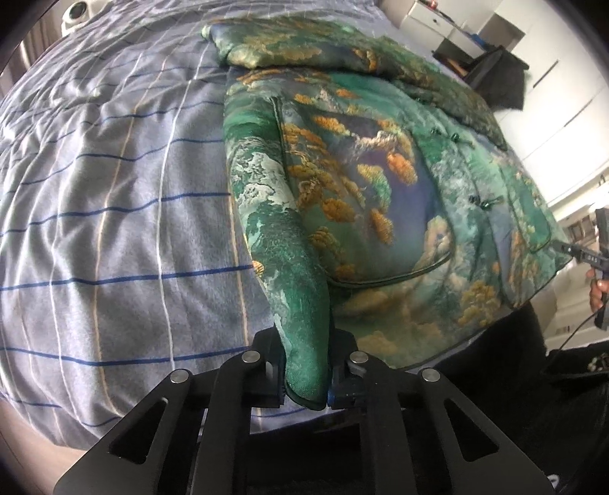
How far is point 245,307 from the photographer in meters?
0.138

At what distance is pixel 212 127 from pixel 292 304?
16.7cm

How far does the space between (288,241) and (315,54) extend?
0.791ft

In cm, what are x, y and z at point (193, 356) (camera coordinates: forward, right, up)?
(11.8, -6.4, -6.2)

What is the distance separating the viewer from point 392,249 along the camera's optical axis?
0.145m

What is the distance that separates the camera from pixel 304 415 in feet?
0.469

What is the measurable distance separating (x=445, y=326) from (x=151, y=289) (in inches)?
8.17

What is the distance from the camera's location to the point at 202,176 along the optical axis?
15.1 cm

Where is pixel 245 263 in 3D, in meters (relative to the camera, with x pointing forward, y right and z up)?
(0.144, -0.036, -0.007)

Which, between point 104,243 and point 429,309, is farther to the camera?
point 429,309

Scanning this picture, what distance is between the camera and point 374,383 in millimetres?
65

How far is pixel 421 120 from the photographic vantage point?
0.219 m

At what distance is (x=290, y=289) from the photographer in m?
0.085

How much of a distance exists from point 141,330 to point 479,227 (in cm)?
29.2

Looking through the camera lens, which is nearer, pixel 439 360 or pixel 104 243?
pixel 104 243

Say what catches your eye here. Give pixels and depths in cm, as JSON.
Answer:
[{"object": "green brocade jacket", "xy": [381, 198], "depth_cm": 15.4}, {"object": "bed", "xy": [114, 213], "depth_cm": 12.5}]

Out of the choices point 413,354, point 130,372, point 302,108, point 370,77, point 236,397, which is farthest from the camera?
point 370,77

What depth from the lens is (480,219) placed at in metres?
0.189
